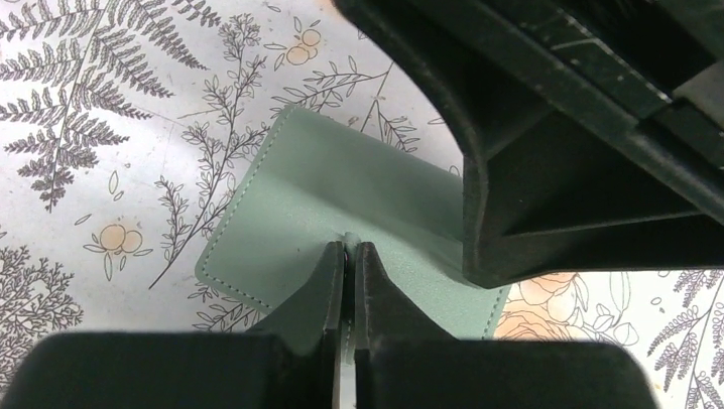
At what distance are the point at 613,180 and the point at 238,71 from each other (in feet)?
0.49

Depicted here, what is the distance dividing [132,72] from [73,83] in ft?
0.08

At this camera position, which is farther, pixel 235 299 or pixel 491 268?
pixel 235 299

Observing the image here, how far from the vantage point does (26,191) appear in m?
0.17

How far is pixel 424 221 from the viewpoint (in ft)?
0.53

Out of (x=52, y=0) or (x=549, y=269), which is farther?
(x=52, y=0)

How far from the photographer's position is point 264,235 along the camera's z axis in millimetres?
154

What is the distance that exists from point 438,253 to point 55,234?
0.480ft

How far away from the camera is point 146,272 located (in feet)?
0.54

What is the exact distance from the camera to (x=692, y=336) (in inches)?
6.73

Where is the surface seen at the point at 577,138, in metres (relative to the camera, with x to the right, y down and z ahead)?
(0.042, -0.013, 0.083)

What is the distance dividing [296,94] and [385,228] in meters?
0.07

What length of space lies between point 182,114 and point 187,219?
45 mm

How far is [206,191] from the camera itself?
0.17 meters

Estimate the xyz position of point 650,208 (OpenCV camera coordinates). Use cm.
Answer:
(5.6, 0.1, 8.3)

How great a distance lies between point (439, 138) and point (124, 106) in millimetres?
132

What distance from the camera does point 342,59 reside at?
187 millimetres

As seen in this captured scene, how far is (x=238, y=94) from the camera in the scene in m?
0.18

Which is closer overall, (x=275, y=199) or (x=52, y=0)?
(x=275, y=199)

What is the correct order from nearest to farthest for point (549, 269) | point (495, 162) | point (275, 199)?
point (495, 162), point (549, 269), point (275, 199)

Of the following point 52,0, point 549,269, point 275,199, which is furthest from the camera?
point 52,0

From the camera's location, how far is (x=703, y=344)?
0.17 meters

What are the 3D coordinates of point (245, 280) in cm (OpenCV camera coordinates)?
(-4.1, 2.7, 15.4)
